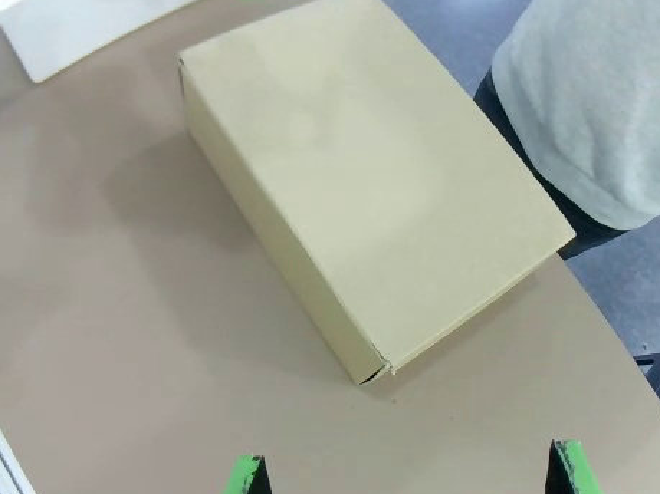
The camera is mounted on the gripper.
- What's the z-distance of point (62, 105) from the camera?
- 0.556 metres
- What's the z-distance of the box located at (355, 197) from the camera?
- 0.413 metres
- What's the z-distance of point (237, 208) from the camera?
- 0.529 metres
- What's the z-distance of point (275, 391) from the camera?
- 0.465 metres
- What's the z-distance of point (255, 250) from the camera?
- 0.515 metres
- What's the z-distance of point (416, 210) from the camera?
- 0.414 metres
